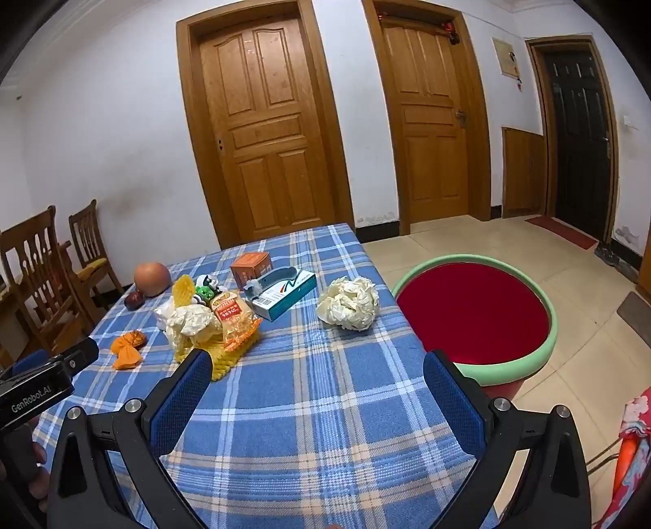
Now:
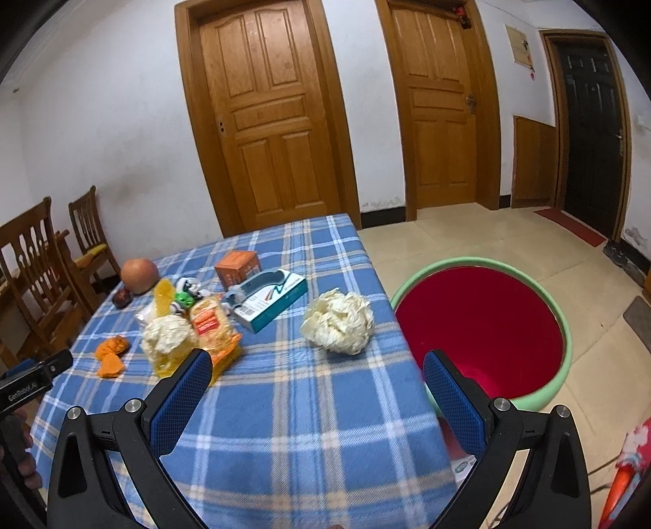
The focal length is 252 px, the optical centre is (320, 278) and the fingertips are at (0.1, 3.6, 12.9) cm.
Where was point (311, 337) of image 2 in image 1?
[325, 317]
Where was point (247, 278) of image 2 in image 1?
[263, 274]
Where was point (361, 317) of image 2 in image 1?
[368, 296]
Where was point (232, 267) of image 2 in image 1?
[248, 266]
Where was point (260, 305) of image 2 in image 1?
[276, 296]
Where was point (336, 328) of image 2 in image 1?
[347, 306]
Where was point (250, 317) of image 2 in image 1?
[268, 306]
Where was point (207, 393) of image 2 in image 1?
[229, 374]
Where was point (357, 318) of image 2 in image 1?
[365, 296]
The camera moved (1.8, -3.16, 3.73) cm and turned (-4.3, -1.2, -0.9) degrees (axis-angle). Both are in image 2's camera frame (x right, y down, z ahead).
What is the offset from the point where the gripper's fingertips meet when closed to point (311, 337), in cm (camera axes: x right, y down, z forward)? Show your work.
In image 1: (325, 317)
Lens distortion: small
Corrected for the turn = (325, 317) rotated by (4.3, 1.2, 0.9) degrees = (330, 298)
Disparity in y = 298 - 337 = -39 px
Pixels from centre = 298 - 278 = 20 px
Depth = (focal length * move down - pixels from centre * move ahead) / disparity = (252 * (-3.16) - 20 * 3.73) / (-39) = (-796.32 - 74.6) / (-39) = -870.92 / (-39) = 22.3 cm
Right of the camera = (x - centre x) * depth / focal length = (311 - 320) * 22.3 / 252 = -0.8 cm
Down from the camera = (y - centre y) * depth / focal length = (337 - 278) * 22.3 / 252 = 5.2 cm
Offset = (right, down, depth) - fingertips = (-0.8, 5.2, 22.3) - (0.1, 3.6, 12.9) = (-0.9, 1.6, 9.4) cm
Between the fingers? no
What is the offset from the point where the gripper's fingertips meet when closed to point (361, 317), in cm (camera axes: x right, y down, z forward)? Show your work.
In image 1: (368, 296)
Lens distortion: small
Corrected for the turn = (368, 296) rotated by (4.3, 1.2, 0.9) degrees = (373, 278)
Disparity in y = 278 - 317 = -39 px
Pixels from centre = 278 - 278 = 0 px
Depth = (focal length * move down - pixels from centre * move ahead) / disparity = (252 * (-3.16) - 0 * 3.73) / (-39) = (-796.32 - 0) / (-39) = -796.32 / (-39) = 20.4 cm
Right of the camera = (x - centre x) * depth / focal length = (361 - 320) * 20.4 / 252 = 3.3 cm
Down from the camera = (y - centre y) * depth / focal length = (317 - 278) * 20.4 / 252 = 3.2 cm
Offset = (right, down, depth) - fingertips = (3.3, 3.2, 20.4) - (0.1, 3.6, 12.9) = (3.2, -0.4, 7.5) cm
Between the fingers? no
